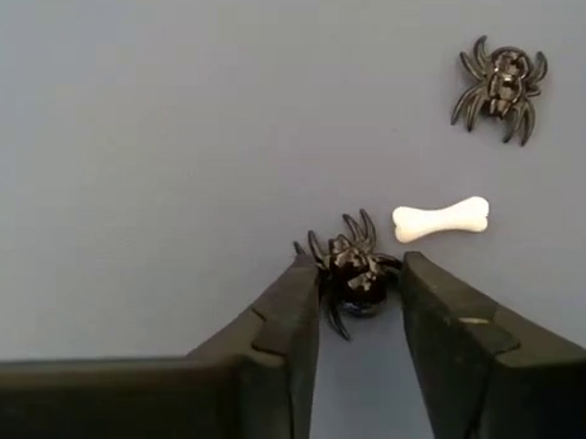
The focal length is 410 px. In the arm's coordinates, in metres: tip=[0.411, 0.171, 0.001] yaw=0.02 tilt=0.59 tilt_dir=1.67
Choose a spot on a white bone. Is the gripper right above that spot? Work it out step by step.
White bone: at (442, 218)
Where the gripper would land: (358, 280)
Offset right in the picture ≈ 0.022 m
Offset up in the picture ≈ 0.016 m
Picture right, in the arm's axes = (cos(yaw), sin(yaw)) = (cos(0.02), sin(0.02)) = (1.000, 0.020)
Picture up, in the arm's axes = (-sin(yaw), cos(yaw)) = (-0.020, 1.000)
Move = offset right × picture right + offset up × picture up = 0.022 × (1.000, 0.020) + 0.016 × (-0.020, 1.000) = (0.022, 0.016) m
Target = tip + move = (0.411, 0.171) + (0.022, 0.016) = (0.433, 0.187) m
Length of the move = √(0.022² + 0.016²) = 0.027 m
Lined up (within 0.02 m)? 0.027 ≥ 0.02, so no
